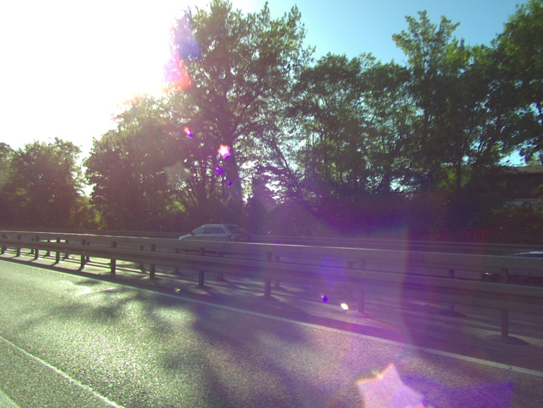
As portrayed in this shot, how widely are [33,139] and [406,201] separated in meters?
58.6

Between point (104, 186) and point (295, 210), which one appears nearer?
point (295, 210)

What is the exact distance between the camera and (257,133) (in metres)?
30.6

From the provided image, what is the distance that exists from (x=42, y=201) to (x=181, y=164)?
25.0 meters

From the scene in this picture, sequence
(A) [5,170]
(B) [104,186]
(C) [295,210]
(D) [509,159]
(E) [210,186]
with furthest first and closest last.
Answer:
(A) [5,170] > (E) [210,186] > (B) [104,186] > (C) [295,210] > (D) [509,159]

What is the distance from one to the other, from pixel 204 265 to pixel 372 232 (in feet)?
59.0

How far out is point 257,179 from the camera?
90.5 ft

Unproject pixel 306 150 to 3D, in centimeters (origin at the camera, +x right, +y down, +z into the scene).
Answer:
(272, -404, 3131)

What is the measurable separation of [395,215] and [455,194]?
332cm

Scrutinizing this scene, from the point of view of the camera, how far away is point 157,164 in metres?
40.0

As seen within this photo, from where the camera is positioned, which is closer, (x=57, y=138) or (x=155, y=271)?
(x=155, y=271)

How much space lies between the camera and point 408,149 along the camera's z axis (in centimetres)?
2173

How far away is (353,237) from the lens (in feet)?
79.7

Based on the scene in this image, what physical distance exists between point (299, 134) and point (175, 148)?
36.0 ft

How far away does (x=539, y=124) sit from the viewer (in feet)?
54.8

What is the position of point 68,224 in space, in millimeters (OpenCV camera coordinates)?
(-25663, 2461, 49355)

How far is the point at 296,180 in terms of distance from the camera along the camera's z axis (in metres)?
29.2

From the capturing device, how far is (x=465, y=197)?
20.9 meters

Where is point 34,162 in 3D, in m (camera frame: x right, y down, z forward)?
(-33.72, -5.71, 55.67)

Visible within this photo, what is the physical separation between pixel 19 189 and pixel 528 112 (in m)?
60.7

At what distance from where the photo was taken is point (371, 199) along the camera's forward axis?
2393 centimetres

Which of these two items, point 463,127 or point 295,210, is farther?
point 295,210

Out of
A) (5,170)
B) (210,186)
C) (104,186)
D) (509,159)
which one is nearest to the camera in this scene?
(509,159)
